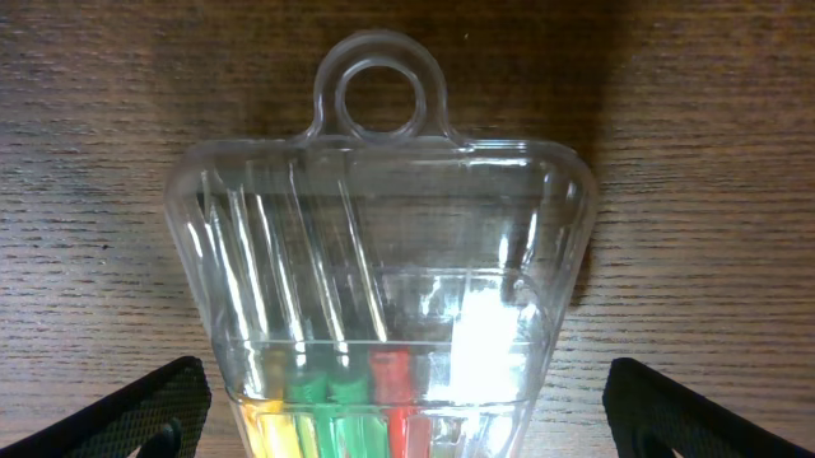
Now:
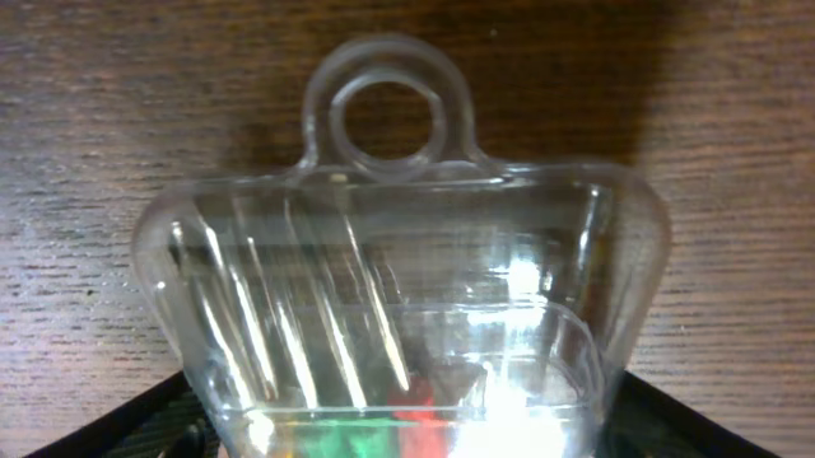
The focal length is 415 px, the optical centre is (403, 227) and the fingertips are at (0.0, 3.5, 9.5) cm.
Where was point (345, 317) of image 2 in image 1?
[334, 276]
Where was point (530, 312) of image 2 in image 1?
[492, 274]
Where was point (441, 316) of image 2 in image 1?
[417, 279]
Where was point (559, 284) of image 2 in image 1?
[515, 251]
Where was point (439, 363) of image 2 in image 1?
[414, 324]
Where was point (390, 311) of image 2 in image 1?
[372, 270]
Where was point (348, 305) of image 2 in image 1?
[336, 267]
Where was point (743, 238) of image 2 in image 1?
[667, 219]
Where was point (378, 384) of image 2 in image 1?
[360, 334]
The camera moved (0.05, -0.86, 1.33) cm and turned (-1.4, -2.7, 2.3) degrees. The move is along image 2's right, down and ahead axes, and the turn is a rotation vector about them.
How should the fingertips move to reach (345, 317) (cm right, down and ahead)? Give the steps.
Match in image 1: (334, 276)
Lens distortion: small
Without the rotation = (334, 276) rotated by (1.4, 2.7, -2.3) degrees = (356, 268)
Shift in y = 268 - 317 = -49 px
Pixels from centre = 268 - 227 = 41 px
Depth = (focal length × move down - pixels from centre × move ahead) / shift = (415 × (-0.86) - 41 × 1.33) / (-49) = (-356.9 - 54.53) / (-49) = -411.43 / (-49) = 8.4 cm
Right of the camera = (x - centre x) × depth / focal length = (345 - 403) × 8.4 / 415 = -1.2 cm
Down from the camera = (y - centre y) × depth / focal length = (317 - 227) × 8.4 / 415 = 1.8 cm
Offset = (right, down, depth) - fingertips = (-1.2, 1.8, 8.4) - (0.0, 3.5, 9.5) = (-1.2, -1.7, -1.1) cm
Between the fingers? no
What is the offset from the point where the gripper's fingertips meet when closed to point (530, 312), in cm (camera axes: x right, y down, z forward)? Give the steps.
Match in image 1: (492, 274)
Lens distortion: small
Without the rotation = (492, 274) rotated by (1.4, 2.7, -2.3) degrees = (514, 260)
Shift in y = 260 - 312 = -52 px
Pixels from centre = 260 - 227 = 33 px
Depth = (focal length × move down - pixels from centre × move ahead) / shift = (415 × (-0.86) - 33 × 1.33) / (-52) = (-356.9 - 43.89) / (-52) = -400.79 / (-52) = 7.7 cm
Right of the camera = (x - centre x) × depth / focal length = (530 - 403) × 7.7 / 415 = 2.4 cm
Down from the camera = (y - centre y) × depth / focal length = (312 - 227) × 7.7 / 415 = 1.6 cm
Offset = (right, down, depth) - fingertips = (2.4, 1.6, 7.7) - (0.0, 3.5, 9.5) = (2.4, -1.9, -1.8) cm
Between the fingers? no
